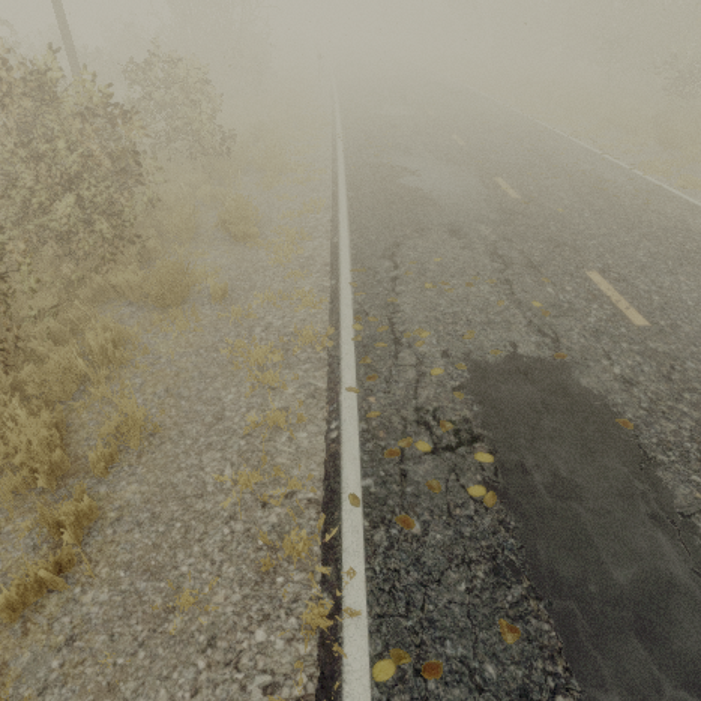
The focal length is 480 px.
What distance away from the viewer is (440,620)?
3.33 meters

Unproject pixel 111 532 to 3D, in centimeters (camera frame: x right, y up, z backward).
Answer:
(-203, -153, -396)

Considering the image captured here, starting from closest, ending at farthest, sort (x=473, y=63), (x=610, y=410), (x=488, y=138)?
(x=610, y=410)
(x=488, y=138)
(x=473, y=63)

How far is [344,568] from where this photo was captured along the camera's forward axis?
143 inches

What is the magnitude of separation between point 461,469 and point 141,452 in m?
3.08

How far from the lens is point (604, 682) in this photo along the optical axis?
3.05m

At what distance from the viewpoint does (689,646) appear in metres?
3.22

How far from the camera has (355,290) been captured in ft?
23.5

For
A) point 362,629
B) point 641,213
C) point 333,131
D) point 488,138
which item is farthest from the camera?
point 333,131

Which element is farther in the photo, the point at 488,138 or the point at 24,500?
the point at 488,138

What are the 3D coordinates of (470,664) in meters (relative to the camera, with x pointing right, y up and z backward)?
(0.73, -1.94, -3.12)

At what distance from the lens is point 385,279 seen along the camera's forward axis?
7377 millimetres

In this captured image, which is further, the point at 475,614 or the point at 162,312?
the point at 162,312

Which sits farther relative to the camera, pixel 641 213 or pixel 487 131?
pixel 487 131

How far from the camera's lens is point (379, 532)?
12.7 feet

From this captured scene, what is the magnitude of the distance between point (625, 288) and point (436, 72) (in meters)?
31.1

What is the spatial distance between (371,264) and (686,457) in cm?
484

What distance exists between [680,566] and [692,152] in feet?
48.1

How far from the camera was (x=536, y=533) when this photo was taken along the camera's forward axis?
3849 mm

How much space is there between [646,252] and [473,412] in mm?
5132

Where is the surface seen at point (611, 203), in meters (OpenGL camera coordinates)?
(5.22, 2.99, -10.08)

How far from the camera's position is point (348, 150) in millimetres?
14360

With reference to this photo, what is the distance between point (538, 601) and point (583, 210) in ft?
27.2
